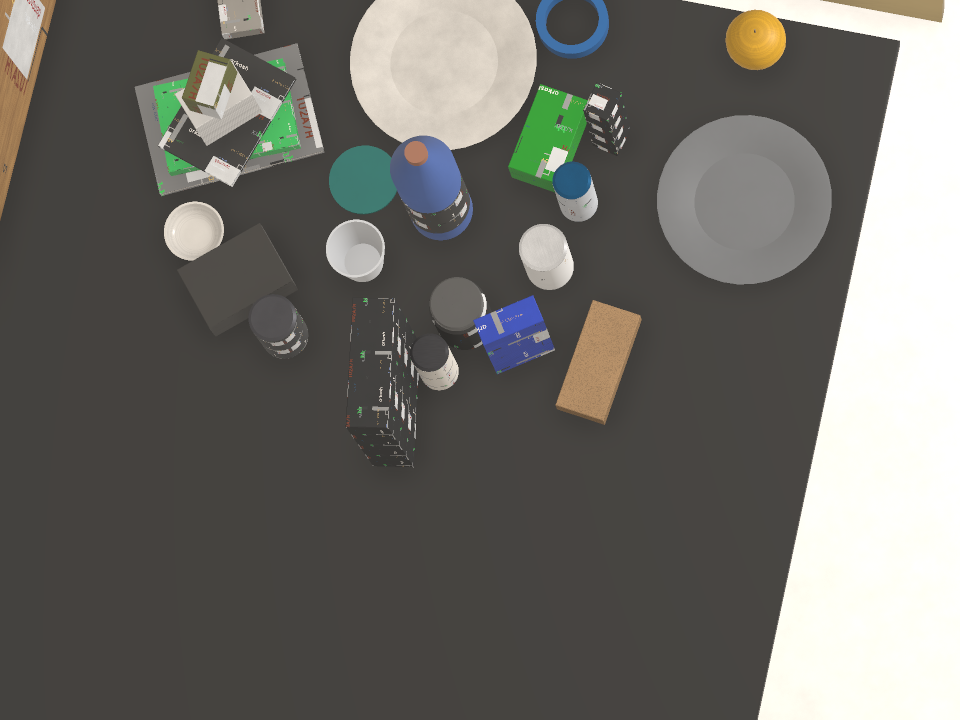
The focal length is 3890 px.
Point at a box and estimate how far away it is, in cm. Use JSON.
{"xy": [514, 334], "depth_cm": 519.0}
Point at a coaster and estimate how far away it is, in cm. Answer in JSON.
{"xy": [362, 180], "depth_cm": 543.9}
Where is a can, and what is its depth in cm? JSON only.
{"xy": [575, 191], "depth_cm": 527.0}
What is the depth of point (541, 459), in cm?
533.5
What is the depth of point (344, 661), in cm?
530.5
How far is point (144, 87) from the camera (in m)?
5.493
